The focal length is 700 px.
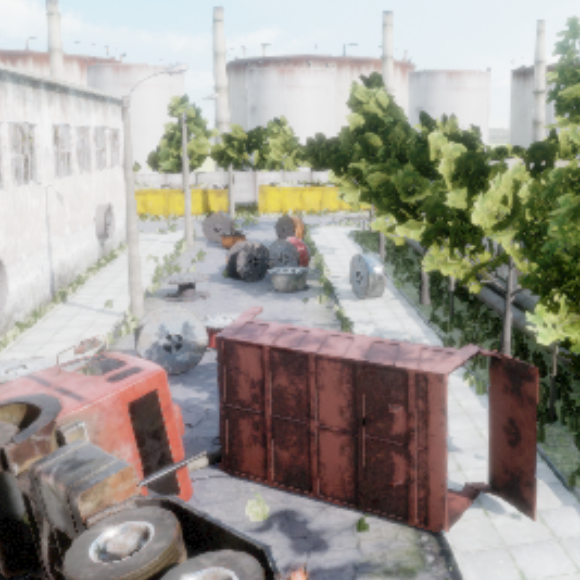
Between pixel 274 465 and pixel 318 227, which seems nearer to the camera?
pixel 274 465

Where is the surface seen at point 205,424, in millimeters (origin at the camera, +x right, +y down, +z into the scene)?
(-1955, 3394, 19309)

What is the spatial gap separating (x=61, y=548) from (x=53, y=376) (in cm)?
368

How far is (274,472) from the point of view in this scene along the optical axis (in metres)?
15.6

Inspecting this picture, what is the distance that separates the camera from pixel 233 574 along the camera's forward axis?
811 centimetres

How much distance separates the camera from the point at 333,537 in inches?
535

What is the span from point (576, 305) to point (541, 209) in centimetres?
200

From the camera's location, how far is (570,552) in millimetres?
12225

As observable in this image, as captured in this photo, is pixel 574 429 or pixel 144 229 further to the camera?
pixel 144 229

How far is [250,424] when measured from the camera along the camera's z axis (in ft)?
51.6

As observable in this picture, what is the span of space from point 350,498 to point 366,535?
100cm

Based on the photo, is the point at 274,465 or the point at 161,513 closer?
the point at 161,513

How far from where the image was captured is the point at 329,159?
125 feet

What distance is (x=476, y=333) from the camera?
24.7 m

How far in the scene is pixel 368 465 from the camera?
1399 centimetres

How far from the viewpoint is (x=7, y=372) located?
22.3 m

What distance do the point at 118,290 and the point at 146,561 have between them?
2871cm

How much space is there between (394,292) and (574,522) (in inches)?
806

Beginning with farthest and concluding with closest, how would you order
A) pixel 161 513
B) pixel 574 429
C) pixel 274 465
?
pixel 574 429 > pixel 274 465 > pixel 161 513

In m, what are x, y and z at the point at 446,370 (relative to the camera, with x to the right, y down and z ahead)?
(2.94, 1.46, 12.65)

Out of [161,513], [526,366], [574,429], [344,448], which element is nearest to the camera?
[161,513]

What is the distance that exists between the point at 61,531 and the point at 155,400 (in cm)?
393

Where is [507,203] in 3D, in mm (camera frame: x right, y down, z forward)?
(6082, -2413, 18402)
